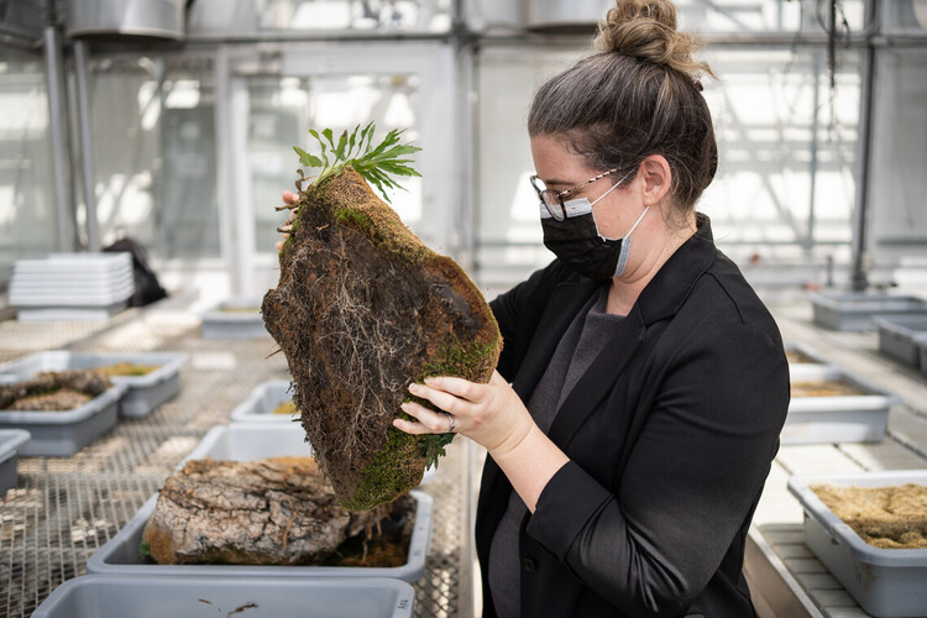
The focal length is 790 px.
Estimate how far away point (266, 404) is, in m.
2.77
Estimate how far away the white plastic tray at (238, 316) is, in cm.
473.8
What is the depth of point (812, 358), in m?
3.79
